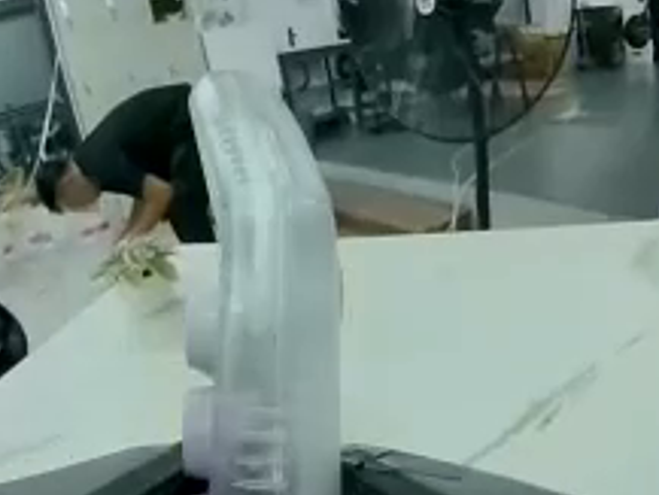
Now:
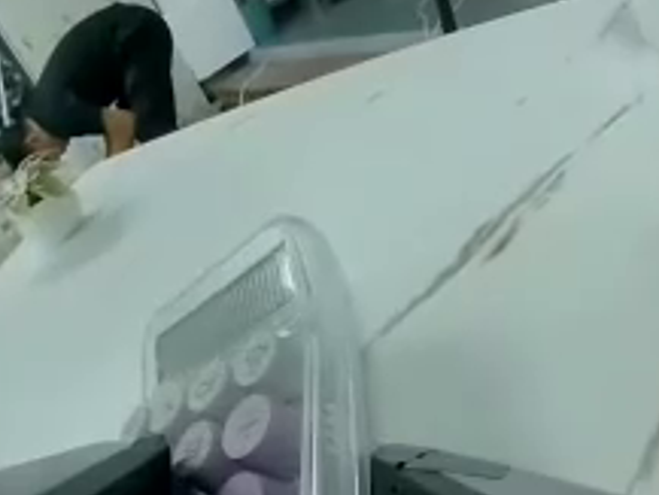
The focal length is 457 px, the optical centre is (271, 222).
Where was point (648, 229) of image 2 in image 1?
[645, 425]
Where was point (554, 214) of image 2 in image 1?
[585, 403]
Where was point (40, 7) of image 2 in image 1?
[110, 61]
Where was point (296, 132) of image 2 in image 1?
[381, 284]
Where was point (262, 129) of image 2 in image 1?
[349, 271]
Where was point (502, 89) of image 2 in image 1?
[553, 296]
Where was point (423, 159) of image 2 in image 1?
[491, 339]
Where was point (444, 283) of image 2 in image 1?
[508, 438]
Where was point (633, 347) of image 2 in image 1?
out of view
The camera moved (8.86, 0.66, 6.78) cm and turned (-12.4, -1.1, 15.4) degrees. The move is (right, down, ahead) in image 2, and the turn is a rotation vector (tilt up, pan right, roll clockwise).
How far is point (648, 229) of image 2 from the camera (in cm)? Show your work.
In image 1: (645, 425)
Lens distortion: too large to triangulate
Depth by eye: about 14.1 cm
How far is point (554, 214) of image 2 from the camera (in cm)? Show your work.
In image 1: (585, 403)
Lens distortion: too large to triangulate
Depth by eye: about 16.8 cm
